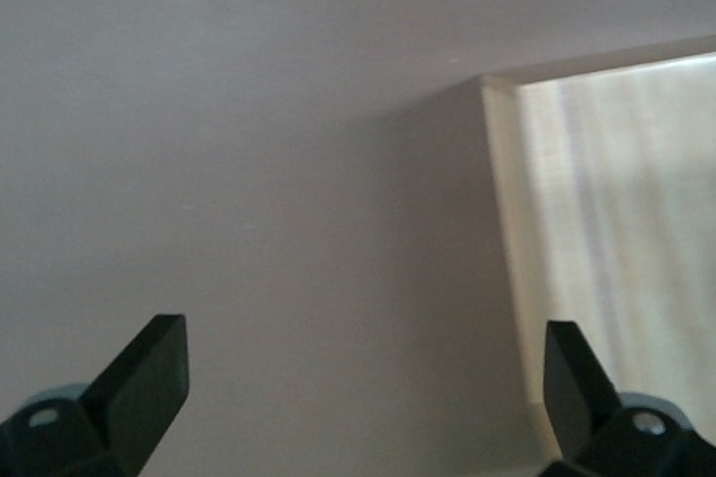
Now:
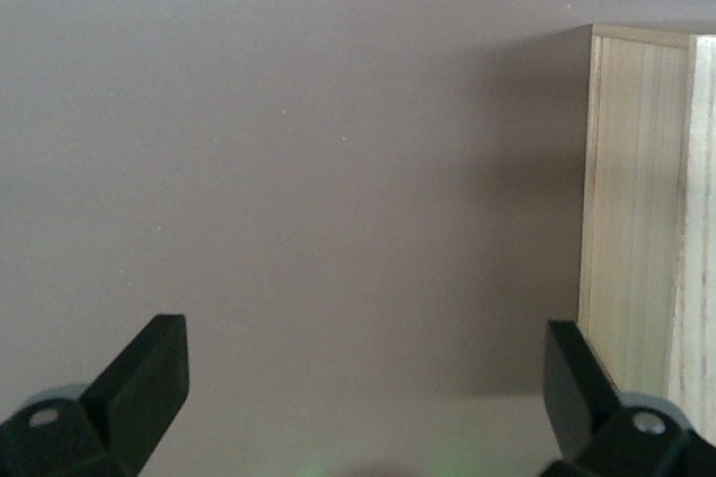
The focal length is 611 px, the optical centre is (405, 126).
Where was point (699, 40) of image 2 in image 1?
[526, 90]
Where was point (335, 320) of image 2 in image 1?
[272, 414]
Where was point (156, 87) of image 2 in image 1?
[59, 200]
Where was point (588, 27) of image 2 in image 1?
[476, 78]
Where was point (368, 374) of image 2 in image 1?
[315, 466]
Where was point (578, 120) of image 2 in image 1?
[485, 173]
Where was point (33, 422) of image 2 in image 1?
on the gripper
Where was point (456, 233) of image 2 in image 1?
[380, 306]
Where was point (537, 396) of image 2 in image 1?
[498, 469]
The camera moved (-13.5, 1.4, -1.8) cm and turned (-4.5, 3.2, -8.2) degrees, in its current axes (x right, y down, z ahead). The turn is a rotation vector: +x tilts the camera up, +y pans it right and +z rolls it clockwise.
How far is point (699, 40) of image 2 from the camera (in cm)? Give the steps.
In image 1: (526, 90)
Lens distortion: small
Corrected for the turn = (526, 90) rotated by (4.5, -3.2, 8.2) degrees = (499, 57)
Parallax in x = 499 - 699 = -200 px
Pixels from centre = 499 - 405 = 94 px
Depth = (focal length * move right - pixels from centre * move ahead) / parallax = (611 * (-13.5) - 94 * (-1.8)) / (-200) = (-8248.5 - (-169.2)) / (-200) = -8079.3 / (-200) = 40.4 cm
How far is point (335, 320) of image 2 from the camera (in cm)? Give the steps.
In image 1: (272, 414)
Lens distortion: small
Corrected for the turn = (272, 414) rotated by (4.5, -3.2, 8.2) degrees = (205, 338)
Parallax in x = 205 - 335 = -130 px
Pixels from centre = 205 - 405 = -200 px
Depth = (focal length * move right - pixels from centre * move ahead) / parallax = (611 * (-13.5) - (-200) * (-1.8)) / (-130) = (-8248.5 - 360) / (-130) = -8608.5 / (-130) = 66.2 cm
